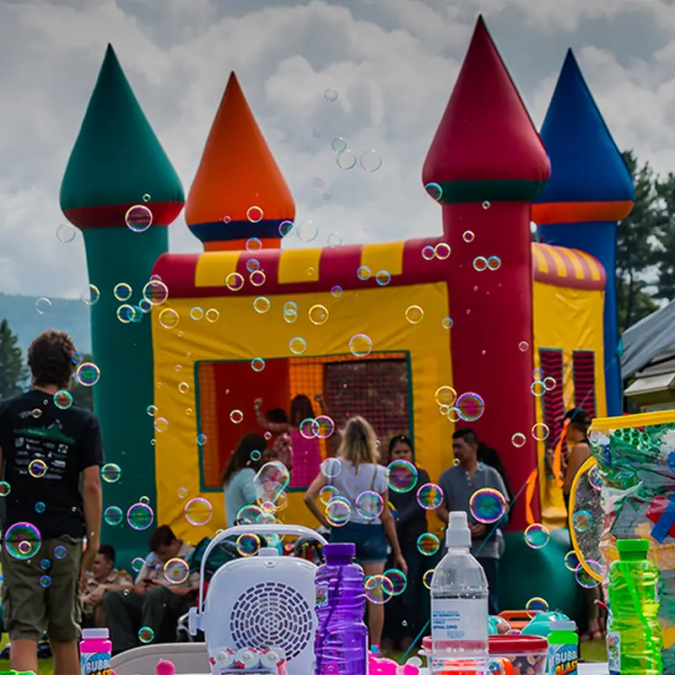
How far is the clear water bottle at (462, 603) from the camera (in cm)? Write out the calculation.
Endpoints: (459, 511), (458, 672)
True span ≈ 25.0 cm
Span in pixels = √((459 − 458)² + (672 − 511)²) = 161 px
Focal length ≈ 2260 px
Depth = focal length × true span / span in pixels = 2260 × 25.0 / 161 = 350.9 cm
